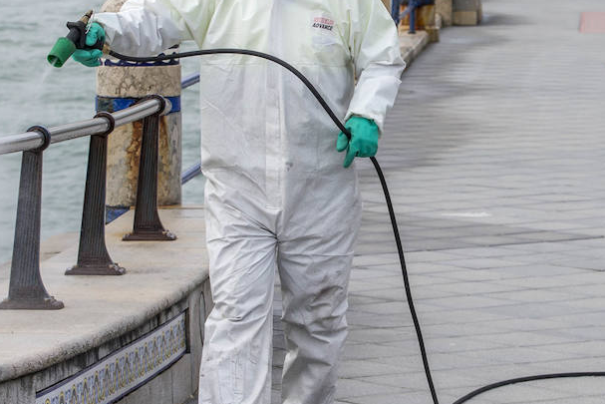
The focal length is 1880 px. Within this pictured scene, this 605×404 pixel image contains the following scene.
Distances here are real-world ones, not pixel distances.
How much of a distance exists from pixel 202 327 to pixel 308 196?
129 cm

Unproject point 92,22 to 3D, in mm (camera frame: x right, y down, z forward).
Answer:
(-583, -498, 5242)

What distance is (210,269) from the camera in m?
5.40

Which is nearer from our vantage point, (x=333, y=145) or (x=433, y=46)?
(x=333, y=145)

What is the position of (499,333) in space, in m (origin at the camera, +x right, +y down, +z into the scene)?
(0.76, 0.51, 7.22)

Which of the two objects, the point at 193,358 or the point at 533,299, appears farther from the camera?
the point at 533,299

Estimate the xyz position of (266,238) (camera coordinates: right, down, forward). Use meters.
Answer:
(-0.10, 0.10, 5.26)

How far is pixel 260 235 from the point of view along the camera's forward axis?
17.2 feet

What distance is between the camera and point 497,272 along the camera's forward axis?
27.7 feet

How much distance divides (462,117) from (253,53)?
8.67m

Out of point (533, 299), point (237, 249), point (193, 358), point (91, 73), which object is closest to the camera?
point (237, 249)

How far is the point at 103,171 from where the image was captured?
5.88 meters

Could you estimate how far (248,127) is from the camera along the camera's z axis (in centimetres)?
525

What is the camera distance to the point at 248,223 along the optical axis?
5.25 meters

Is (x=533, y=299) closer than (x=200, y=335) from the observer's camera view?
No

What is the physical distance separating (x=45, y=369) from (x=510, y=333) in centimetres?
289

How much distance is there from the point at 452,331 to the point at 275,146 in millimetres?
2230

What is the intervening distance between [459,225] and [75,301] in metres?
4.42

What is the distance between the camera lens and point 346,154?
5203 millimetres

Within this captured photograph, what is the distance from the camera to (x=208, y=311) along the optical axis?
6.58 meters

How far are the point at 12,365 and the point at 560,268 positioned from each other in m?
4.42

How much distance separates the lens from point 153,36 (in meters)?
5.39

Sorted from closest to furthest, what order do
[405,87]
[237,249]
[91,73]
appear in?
[237,249], [405,87], [91,73]
